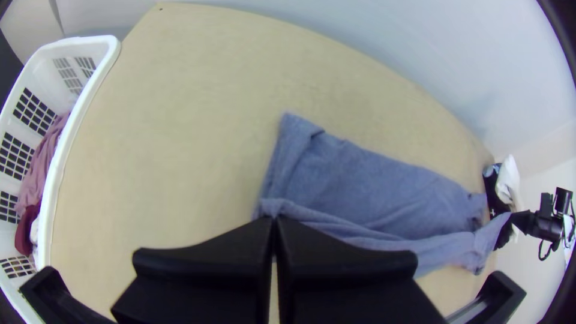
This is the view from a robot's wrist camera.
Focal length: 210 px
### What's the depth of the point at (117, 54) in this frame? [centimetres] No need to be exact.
22 cm

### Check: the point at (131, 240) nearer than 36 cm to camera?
Yep

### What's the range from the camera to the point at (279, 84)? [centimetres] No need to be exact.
27 cm

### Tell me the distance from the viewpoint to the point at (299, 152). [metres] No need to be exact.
0.22 m

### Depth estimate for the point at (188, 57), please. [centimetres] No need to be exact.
25 cm

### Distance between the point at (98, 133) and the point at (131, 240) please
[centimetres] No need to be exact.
14 cm

